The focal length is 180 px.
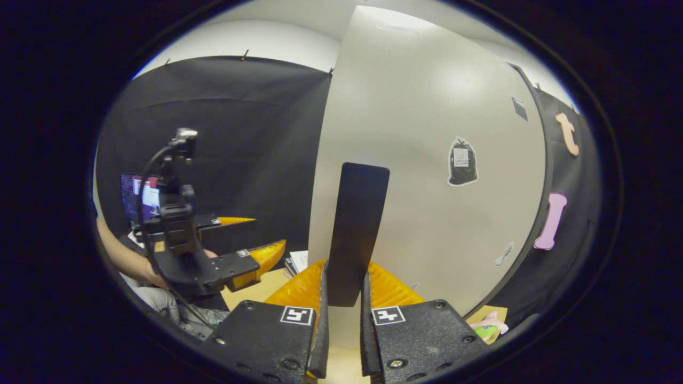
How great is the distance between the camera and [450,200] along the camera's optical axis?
14.5cm

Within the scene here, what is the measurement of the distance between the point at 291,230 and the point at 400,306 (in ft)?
3.45

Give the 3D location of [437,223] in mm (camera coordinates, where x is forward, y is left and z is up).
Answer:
(148, -93, -30)

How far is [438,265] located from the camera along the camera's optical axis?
0.15 meters

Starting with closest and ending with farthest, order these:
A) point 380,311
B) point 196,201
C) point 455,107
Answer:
point 380,311, point 455,107, point 196,201

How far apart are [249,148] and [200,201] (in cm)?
42.9

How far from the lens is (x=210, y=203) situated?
0.72 meters

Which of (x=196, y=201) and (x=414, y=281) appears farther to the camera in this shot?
(x=196, y=201)

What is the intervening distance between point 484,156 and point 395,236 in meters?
0.14

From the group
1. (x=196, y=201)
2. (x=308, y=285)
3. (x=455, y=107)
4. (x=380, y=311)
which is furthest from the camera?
(x=196, y=201)

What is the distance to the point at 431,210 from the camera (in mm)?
150

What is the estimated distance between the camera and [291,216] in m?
1.03

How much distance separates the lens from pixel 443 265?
14.4 cm

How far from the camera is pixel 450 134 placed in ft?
0.47

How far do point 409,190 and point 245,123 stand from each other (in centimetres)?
89.3

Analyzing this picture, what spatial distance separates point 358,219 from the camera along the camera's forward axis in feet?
0.36

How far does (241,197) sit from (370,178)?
35.98 inches

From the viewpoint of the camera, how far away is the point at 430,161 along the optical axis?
148 millimetres

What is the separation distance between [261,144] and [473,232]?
938 mm

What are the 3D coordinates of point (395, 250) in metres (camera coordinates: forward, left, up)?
(0.158, -0.053, -0.062)

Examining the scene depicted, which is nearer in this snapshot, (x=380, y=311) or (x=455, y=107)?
(x=380, y=311)

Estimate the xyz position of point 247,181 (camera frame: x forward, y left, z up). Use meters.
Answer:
(0.814, 0.512, 0.092)

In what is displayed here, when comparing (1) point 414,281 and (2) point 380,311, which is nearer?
(2) point 380,311
